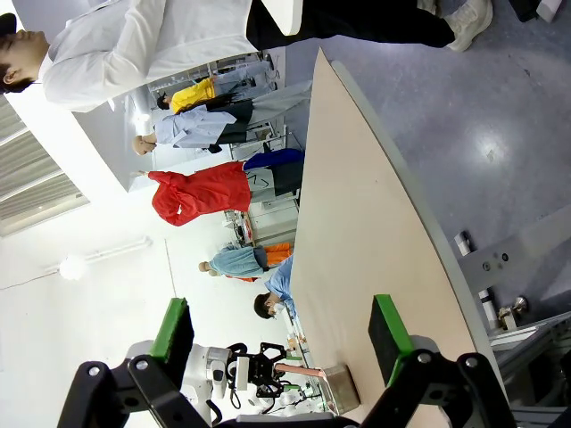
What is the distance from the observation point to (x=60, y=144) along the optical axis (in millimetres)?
3221

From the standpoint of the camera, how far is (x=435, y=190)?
1.43 m

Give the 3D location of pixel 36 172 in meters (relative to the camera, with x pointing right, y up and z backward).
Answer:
(-3.655, 0.677, -3.672)

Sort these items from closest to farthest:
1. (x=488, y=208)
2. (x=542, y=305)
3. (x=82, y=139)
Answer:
(x=542, y=305) < (x=488, y=208) < (x=82, y=139)

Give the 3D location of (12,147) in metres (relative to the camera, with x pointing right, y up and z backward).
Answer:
(-3.632, 0.947, -3.094)

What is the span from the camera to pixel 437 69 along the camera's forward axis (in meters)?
1.15

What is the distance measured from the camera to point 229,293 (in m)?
5.02

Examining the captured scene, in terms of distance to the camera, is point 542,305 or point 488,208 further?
point 488,208

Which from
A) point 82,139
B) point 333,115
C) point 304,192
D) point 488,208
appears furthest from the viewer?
point 82,139

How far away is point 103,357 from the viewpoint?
13.127 feet

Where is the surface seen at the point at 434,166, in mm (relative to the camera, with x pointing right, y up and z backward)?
(686, 246, -1393)

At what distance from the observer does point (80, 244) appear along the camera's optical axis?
460.4cm

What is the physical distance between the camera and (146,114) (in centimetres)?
504.0

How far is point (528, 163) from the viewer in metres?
0.85

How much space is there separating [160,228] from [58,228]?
1.83 m

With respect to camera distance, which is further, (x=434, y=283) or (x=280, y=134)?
(x=280, y=134)

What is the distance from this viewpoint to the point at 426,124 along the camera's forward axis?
4.438 feet

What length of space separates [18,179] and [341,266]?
16.811 feet

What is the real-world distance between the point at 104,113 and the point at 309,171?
443.3 cm

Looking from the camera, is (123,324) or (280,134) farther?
(123,324)

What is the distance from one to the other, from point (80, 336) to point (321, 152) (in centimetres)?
518.9

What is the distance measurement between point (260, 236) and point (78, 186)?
2.77 m

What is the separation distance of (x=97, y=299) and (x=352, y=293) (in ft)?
16.87
